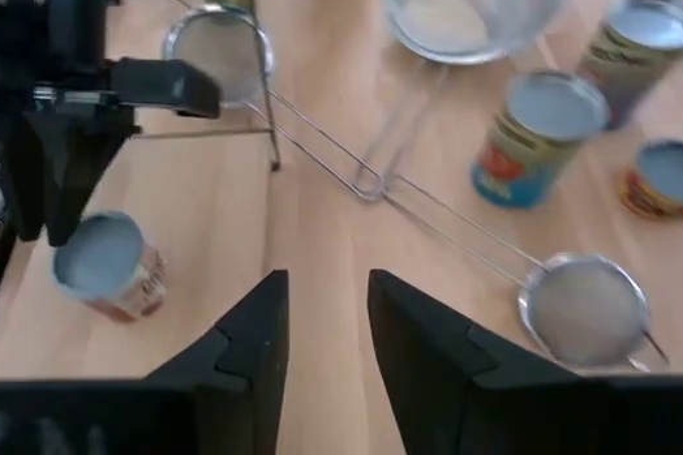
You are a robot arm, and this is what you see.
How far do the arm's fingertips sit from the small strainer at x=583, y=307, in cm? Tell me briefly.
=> My estimate: 27.5 cm.
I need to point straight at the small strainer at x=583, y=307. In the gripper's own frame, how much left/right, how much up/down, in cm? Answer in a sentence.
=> You'd move 19.4 cm right and 10.7 cm down.
